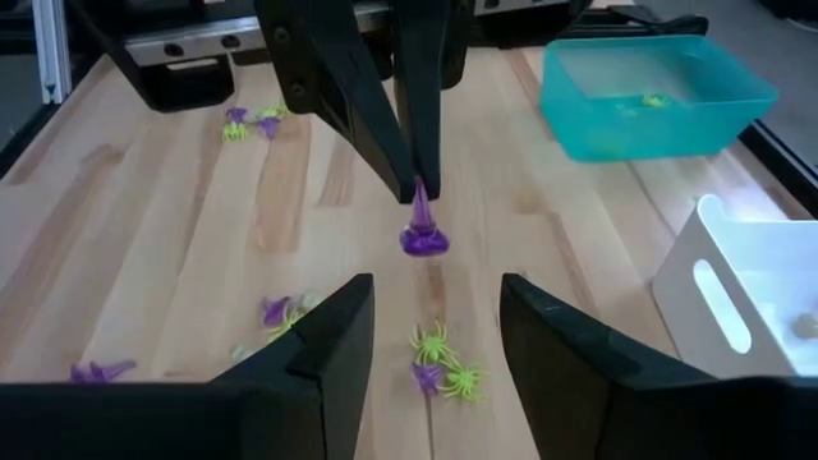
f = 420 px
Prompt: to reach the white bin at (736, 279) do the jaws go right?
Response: yes

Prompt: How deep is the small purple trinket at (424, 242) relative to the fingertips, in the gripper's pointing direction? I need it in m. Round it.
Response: The small purple trinket at (424, 242): 0.02 metres.

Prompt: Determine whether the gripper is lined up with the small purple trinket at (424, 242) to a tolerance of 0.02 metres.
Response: yes

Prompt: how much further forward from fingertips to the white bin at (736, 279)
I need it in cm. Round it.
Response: Estimated 10 centimetres.

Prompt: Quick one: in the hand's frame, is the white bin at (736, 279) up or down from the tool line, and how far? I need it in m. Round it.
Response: Shift 0.05 metres down.

